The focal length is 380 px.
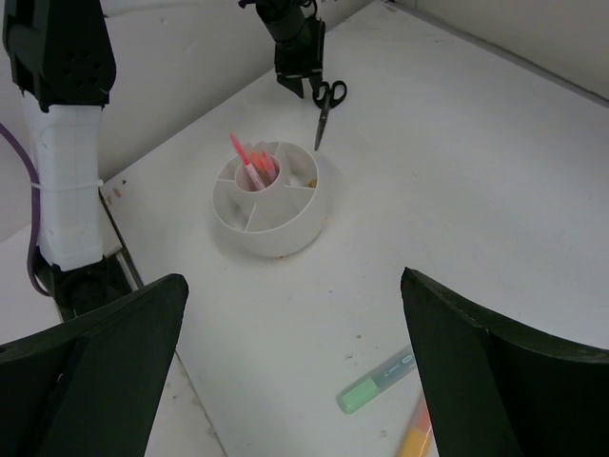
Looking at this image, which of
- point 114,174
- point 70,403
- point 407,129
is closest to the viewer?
point 70,403

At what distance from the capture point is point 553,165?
1.699ft

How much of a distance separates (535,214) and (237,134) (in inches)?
19.64

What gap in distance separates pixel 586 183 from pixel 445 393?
1.721ft

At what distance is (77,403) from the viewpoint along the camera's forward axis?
0.261 ft

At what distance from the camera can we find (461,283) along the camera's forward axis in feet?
1.532

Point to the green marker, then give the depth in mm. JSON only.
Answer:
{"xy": [381, 381], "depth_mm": 424}

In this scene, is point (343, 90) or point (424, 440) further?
point (343, 90)

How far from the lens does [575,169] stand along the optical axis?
1.661ft

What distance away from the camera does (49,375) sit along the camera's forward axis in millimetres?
71

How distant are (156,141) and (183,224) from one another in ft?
0.771

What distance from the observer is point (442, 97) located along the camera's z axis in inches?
24.56

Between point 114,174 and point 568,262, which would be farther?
point 114,174

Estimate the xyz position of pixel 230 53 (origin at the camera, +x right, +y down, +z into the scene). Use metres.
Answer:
(-0.147, -0.344, 0.726)

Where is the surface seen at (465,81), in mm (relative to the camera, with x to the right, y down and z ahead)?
(269, -252, 630)

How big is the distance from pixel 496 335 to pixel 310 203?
0.388m

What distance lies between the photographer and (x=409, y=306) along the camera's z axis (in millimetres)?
140

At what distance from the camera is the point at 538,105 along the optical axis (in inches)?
22.55
